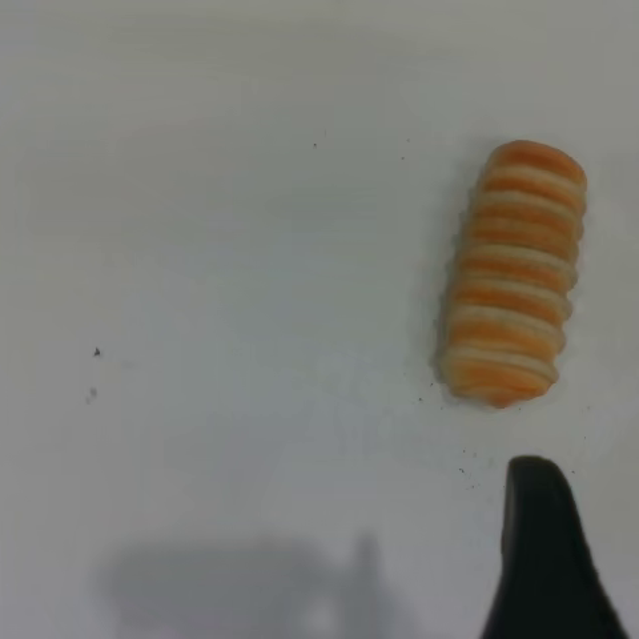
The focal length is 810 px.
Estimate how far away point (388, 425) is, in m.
0.424
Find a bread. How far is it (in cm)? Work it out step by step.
Pixel: (511, 273)
Edge pixels: (485, 404), (541, 143)
Apparent size = sqrt((541 - 485)**2 + (404 - 143)**2) = 267 px
True size ~ 14.7 cm
Depth = focal length * true size / apparent size = 810 * 14.7 / 267 = 44.6 cm
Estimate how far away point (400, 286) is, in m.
0.447
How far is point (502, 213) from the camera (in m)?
0.427
